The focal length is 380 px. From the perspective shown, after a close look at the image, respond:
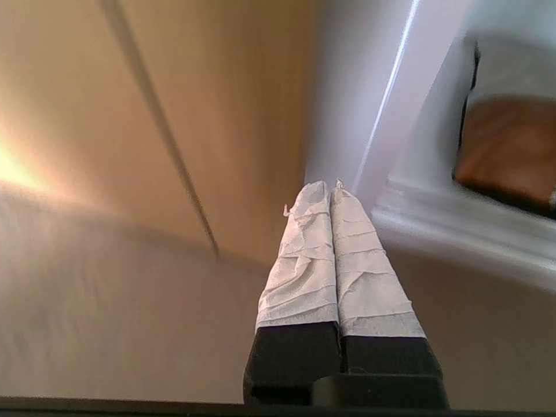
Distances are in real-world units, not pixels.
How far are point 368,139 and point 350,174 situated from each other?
99mm

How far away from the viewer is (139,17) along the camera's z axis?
29.8 cm

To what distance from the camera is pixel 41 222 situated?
82.6cm

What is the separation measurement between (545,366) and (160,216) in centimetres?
78.4

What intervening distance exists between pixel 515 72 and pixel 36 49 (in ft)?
2.862

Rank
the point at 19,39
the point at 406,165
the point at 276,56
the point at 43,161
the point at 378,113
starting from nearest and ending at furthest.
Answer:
1. the point at 276,56
2. the point at 19,39
3. the point at 378,113
4. the point at 43,161
5. the point at 406,165

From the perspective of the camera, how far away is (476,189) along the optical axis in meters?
0.713

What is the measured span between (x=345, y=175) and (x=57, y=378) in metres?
0.632

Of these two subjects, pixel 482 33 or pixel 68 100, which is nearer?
pixel 68 100

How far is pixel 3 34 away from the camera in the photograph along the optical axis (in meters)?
0.371

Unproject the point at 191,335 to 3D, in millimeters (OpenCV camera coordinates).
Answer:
(-164, 243, 718)

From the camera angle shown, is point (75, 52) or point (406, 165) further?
point (406, 165)

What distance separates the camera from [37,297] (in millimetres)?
754

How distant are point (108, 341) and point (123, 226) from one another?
235mm

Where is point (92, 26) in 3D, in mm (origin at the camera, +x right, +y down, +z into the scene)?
(-156, -154, 323)

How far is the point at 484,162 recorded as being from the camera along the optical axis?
2.266 feet

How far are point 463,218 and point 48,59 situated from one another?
2.417ft

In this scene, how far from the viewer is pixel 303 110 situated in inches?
13.21

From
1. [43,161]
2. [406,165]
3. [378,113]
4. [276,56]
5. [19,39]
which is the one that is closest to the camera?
[276,56]

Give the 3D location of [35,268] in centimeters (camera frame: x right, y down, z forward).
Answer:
(-49.8, 12.4, 78.1)

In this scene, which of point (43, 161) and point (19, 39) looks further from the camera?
point (43, 161)

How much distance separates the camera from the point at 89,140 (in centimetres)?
51.3

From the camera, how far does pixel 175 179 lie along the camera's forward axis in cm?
53.3
